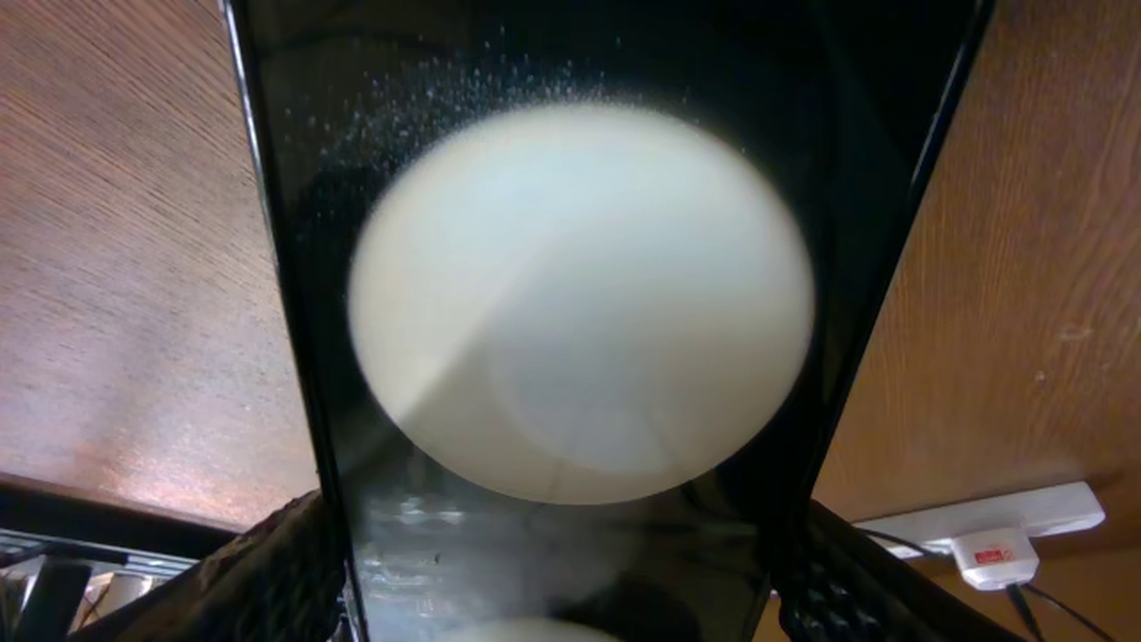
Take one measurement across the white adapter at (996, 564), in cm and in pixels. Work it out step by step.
Actual size ≈ 4.3 cm
Edges: (990, 530), (1001, 587)
Apparent size = √((1001 - 990)² + (587 - 530)²) = 58 px
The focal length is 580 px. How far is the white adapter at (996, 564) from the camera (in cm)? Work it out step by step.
Distance = focal length × actual size / apparent size = 580 × 4.3 / 58 = 43.0 cm
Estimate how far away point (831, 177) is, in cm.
6.4
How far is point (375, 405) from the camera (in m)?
0.076
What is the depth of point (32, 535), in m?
0.326
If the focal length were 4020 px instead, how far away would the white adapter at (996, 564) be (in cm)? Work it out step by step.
Distance = focal length × actual size / apparent size = 4020 × 4.3 / 58 = 298.0 cm
